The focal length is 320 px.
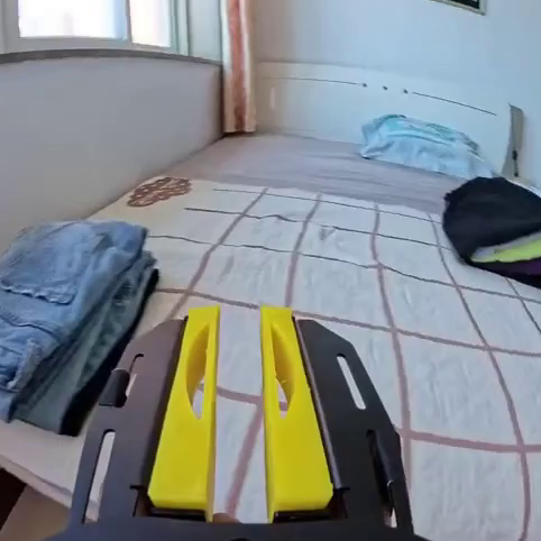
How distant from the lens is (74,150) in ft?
3.204

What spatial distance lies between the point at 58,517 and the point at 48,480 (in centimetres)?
78.1

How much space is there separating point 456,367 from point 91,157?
133.6 cm

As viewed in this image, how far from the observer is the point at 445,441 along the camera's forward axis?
40.1 cm

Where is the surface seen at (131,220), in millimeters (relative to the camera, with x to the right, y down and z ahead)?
(-458, -177, 986)

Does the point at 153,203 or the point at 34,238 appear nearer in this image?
the point at 34,238

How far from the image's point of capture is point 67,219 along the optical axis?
983mm

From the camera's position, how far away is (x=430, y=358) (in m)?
0.552

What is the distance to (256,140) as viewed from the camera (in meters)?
2.316

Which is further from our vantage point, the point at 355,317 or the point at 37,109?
the point at 37,109

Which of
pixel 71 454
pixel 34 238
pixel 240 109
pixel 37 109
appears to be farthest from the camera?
pixel 240 109

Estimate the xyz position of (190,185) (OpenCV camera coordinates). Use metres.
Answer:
(-0.343, -0.378, 1.336)

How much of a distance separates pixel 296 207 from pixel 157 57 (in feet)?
3.765

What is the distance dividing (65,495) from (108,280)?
1.250 ft

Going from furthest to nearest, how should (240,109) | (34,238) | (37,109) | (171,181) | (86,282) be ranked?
(240,109), (171,181), (37,109), (34,238), (86,282)

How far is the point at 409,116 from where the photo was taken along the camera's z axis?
238.9 centimetres

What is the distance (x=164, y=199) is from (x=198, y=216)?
0.240 m

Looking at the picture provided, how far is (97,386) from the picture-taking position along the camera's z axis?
1.361 ft

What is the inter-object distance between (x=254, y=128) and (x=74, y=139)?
1.662 metres

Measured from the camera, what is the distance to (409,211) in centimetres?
123.0

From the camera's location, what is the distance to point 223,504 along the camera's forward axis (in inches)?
13.02

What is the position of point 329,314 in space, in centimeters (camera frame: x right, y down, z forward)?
(12.4, 9.0, 64.8)

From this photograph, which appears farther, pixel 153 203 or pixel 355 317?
pixel 153 203
